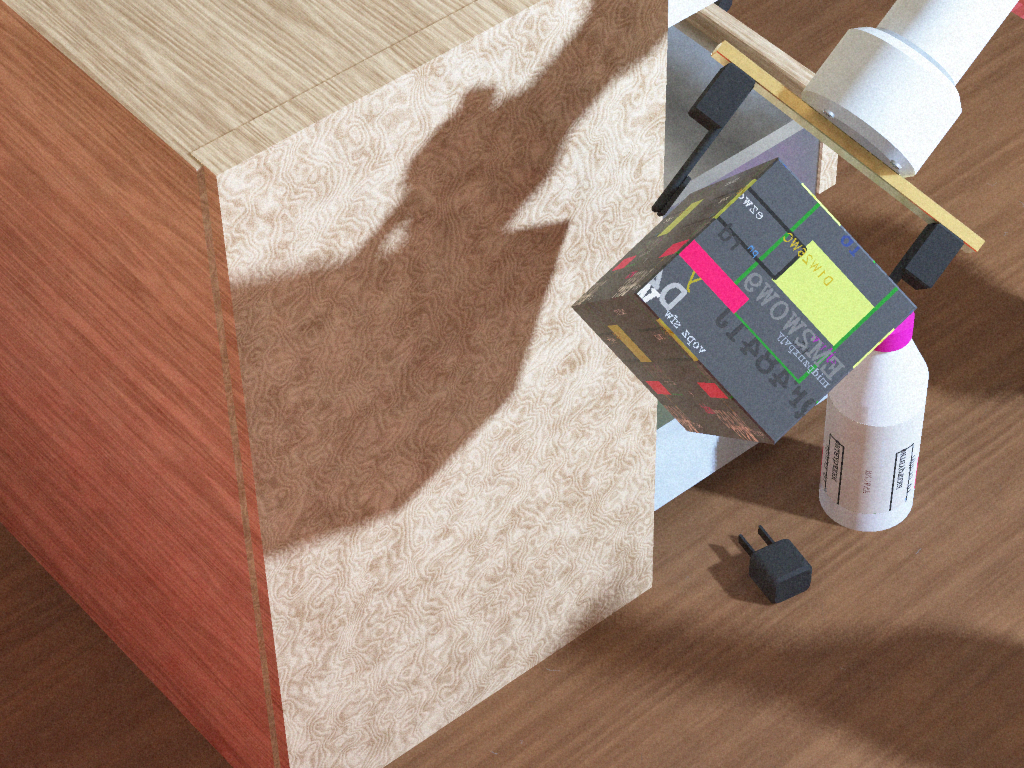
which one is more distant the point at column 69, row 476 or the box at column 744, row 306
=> Farther: the point at column 69, row 476
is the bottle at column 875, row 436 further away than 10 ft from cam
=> No
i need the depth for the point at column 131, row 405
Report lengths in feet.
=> About 4.3 ft from the camera.
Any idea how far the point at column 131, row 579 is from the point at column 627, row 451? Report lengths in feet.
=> Roughly 0.9 ft in a straight line.
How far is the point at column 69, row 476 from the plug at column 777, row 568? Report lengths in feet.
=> Roughly 1.2 ft in a straight line.
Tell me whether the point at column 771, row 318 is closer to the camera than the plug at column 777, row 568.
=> Yes
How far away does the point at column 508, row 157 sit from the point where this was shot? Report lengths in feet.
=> It's about 4.1 ft away.
